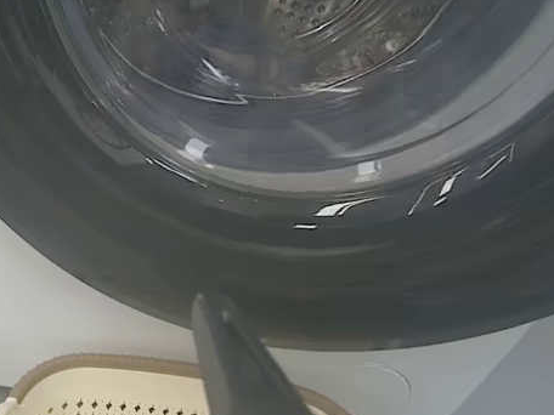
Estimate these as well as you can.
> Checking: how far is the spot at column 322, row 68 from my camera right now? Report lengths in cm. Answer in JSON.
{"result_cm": 41.3}
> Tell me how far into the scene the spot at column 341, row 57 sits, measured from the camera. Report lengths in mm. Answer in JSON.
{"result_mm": 412}
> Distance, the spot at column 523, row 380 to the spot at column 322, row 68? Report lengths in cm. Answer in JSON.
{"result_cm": 53.5}
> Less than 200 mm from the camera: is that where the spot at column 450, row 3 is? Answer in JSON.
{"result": false}
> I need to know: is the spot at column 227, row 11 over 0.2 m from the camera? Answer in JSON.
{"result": true}
